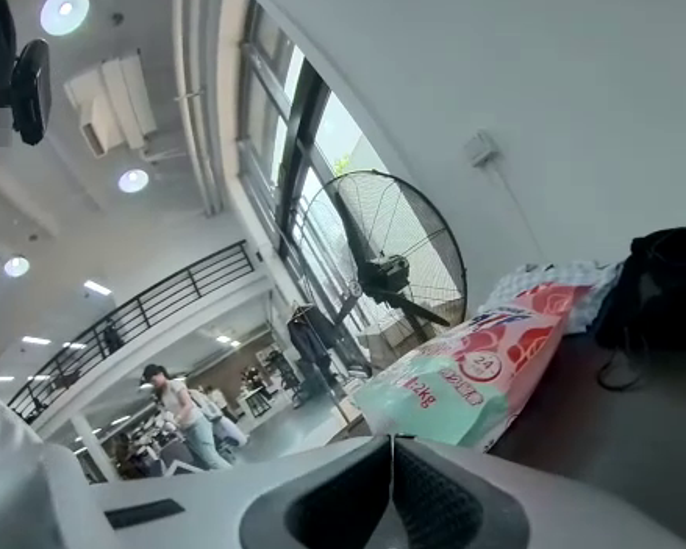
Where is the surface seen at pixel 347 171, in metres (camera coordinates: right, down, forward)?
(0.019, -0.839, 1.912)

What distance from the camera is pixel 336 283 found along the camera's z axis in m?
2.808

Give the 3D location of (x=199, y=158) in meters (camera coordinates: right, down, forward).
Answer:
(-2.814, -2.267, 4.318)

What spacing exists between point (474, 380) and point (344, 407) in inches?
59.50

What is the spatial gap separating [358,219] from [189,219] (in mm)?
5535

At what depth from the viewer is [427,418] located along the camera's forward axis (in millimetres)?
127

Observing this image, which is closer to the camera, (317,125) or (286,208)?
(317,125)

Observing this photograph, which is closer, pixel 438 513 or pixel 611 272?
pixel 438 513

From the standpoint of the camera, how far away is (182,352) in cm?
437.0

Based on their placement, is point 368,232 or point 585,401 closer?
point 585,401

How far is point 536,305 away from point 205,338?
548.4 cm

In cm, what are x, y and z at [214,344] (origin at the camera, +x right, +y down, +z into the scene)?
(-267.9, 134.4, 460.9)

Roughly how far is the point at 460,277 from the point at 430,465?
61.3cm

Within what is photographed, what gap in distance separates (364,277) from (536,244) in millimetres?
581

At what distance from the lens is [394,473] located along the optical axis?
81 mm

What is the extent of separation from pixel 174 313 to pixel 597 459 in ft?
18.950

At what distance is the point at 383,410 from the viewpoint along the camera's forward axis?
14.9 cm

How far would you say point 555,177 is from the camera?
46.1 centimetres

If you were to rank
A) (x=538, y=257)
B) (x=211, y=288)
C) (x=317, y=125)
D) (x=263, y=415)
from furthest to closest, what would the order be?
(x=211, y=288), (x=263, y=415), (x=317, y=125), (x=538, y=257)

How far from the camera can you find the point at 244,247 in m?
5.382

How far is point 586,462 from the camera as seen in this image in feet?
0.198

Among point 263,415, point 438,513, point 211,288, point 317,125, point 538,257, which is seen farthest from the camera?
point 211,288

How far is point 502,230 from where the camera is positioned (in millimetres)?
662
